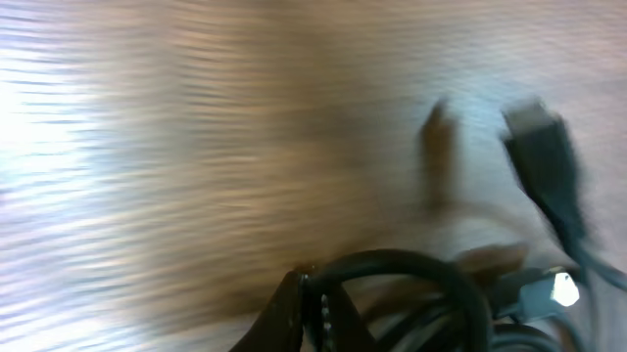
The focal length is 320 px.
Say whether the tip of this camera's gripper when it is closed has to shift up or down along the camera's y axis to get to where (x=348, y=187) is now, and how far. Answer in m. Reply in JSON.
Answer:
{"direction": "up", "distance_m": 0.030}

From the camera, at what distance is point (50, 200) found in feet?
0.255

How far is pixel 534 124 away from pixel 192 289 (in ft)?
0.423

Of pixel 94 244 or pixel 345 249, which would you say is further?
pixel 345 249

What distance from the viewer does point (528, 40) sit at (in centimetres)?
11.1

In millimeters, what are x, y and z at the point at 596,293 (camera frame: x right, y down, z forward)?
(125, 52, 139)

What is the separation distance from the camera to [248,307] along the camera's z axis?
0.098 meters

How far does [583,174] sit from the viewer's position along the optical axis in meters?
0.130

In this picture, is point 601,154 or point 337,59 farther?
point 601,154

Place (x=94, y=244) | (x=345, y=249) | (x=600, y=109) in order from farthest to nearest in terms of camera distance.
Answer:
(x=600, y=109)
(x=345, y=249)
(x=94, y=244)

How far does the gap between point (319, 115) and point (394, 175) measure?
0.105 feet

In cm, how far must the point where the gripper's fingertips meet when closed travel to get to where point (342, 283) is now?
1.3

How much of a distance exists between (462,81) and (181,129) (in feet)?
0.294

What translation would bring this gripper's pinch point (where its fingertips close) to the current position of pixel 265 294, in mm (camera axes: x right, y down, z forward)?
(-15, 3, 3)

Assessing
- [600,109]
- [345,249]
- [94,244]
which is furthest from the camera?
[600,109]

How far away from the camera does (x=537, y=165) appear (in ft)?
0.394

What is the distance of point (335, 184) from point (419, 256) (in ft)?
0.136

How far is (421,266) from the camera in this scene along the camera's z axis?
4.34 inches

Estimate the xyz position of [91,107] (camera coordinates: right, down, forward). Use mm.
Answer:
(-55, -17, 77)

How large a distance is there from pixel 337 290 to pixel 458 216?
0.060m

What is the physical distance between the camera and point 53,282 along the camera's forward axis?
0.081 meters

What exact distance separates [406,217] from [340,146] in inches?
1.37

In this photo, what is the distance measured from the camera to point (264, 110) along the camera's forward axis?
3.51 inches

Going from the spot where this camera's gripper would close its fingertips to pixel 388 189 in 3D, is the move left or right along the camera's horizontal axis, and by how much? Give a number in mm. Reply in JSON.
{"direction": "right", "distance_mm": 25}

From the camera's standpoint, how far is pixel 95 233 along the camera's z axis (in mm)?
82

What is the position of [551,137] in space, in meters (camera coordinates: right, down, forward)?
(0.089, -0.015, 0.119)
